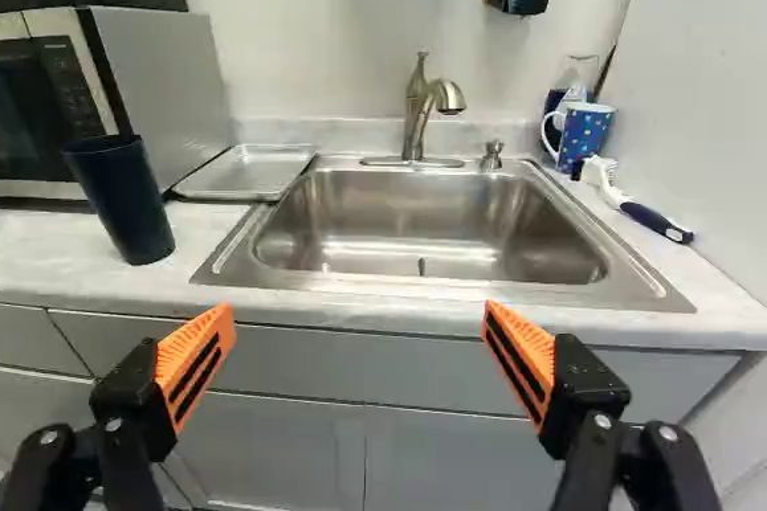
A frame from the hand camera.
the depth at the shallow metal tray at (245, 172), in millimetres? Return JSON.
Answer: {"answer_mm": 763}
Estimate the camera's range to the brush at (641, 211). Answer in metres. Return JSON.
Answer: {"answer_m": 0.540}
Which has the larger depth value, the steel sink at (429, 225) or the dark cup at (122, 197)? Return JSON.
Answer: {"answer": "steel sink"}
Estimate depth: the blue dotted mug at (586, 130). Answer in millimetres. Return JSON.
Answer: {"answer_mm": 675}
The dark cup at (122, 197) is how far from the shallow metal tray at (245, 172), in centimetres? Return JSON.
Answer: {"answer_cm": 37.8}
